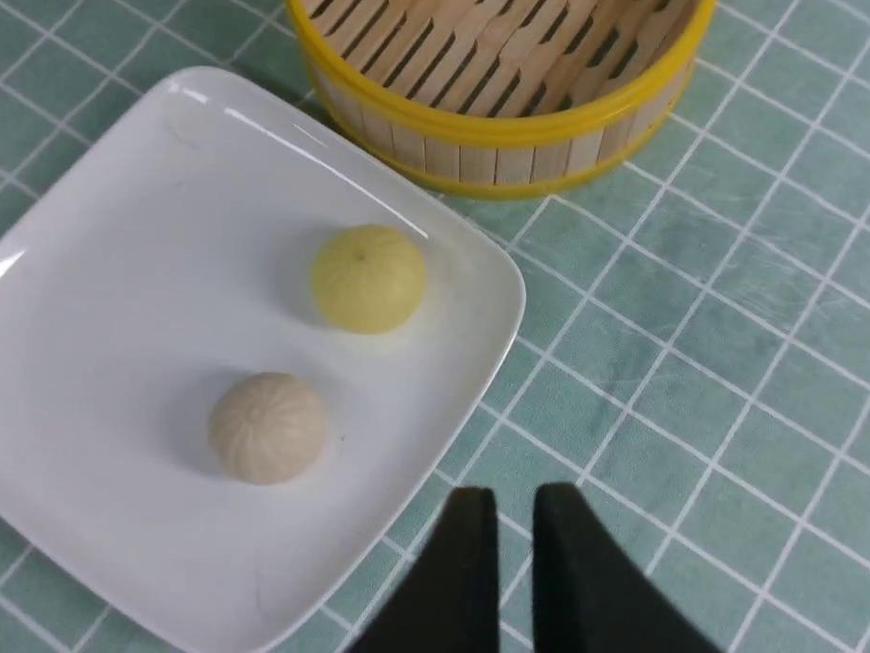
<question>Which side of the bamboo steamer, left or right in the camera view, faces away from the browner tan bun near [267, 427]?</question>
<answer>right</answer>
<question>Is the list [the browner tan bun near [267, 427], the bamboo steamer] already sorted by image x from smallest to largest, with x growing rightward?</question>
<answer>yes</answer>
